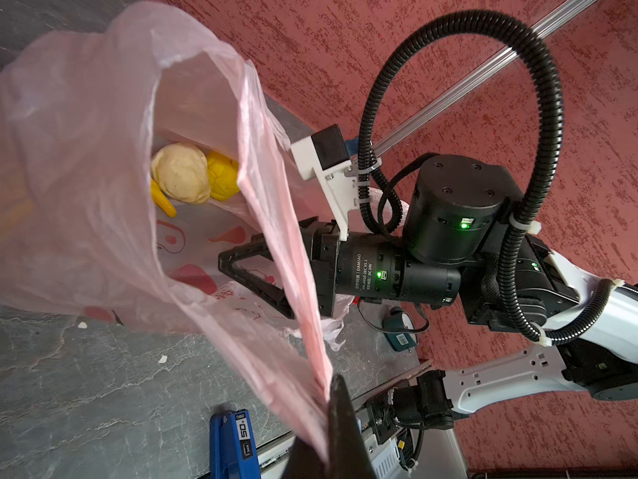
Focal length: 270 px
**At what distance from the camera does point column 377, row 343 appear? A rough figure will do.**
64 centimetres

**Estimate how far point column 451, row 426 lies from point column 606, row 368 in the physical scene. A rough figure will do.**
28 centimetres

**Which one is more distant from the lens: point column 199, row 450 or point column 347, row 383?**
point column 347, row 383

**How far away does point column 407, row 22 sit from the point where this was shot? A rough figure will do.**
67 centimetres

